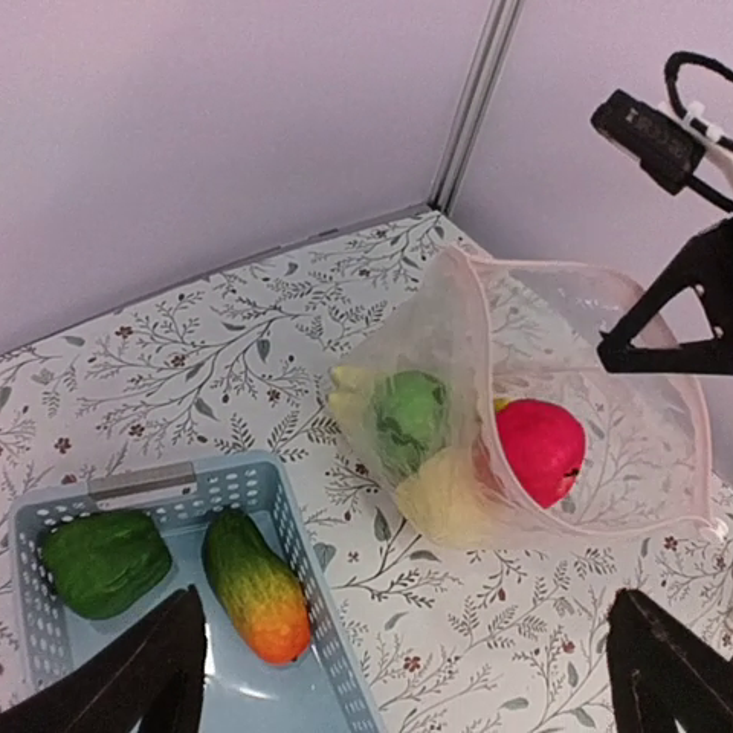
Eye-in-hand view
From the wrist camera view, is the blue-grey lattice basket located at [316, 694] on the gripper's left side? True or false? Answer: True.
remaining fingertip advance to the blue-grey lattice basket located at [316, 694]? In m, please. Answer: About 0.128 meters.
